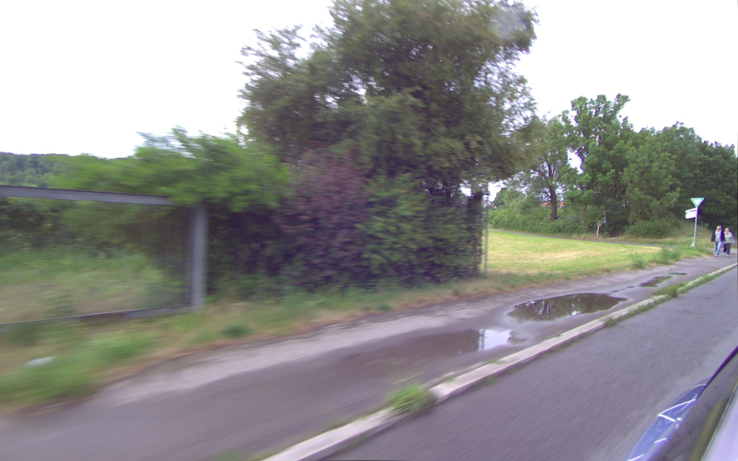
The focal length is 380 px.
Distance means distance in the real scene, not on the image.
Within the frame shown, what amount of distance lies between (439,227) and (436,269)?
1.13 metres

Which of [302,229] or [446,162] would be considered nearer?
[302,229]

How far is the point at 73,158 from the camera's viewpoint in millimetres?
5539

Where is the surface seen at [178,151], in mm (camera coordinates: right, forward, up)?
(-2928, 6016, 1131)

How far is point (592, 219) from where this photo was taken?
41450mm

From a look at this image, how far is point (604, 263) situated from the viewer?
14173 millimetres

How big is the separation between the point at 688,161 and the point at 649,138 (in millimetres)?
5099

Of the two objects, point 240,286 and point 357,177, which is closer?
point 240,286

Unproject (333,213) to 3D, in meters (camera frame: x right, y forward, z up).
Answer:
(-0.50, 6.31, 0.19)

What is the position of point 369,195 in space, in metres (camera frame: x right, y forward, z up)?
(0.11, 7.44, 0.57)

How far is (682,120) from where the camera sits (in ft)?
142

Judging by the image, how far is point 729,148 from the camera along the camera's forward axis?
39159 millimetres

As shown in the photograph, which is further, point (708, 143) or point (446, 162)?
point (708, 143)

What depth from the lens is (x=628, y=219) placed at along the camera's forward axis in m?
40.6

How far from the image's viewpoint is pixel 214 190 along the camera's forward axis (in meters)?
5.60

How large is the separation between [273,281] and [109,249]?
253 centimetres

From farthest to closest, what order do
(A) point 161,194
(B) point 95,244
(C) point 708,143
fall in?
1. (C) point 708,143
2. (A) point 161,194
3. (B) point 95,244

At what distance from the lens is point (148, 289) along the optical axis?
577 cm

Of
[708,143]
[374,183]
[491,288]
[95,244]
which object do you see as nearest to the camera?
[95,244]

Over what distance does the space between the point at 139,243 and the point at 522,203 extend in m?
50.4

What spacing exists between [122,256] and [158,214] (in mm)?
719

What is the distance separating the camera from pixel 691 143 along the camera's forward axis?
1557 inches

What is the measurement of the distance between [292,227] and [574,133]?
4657 centimetres
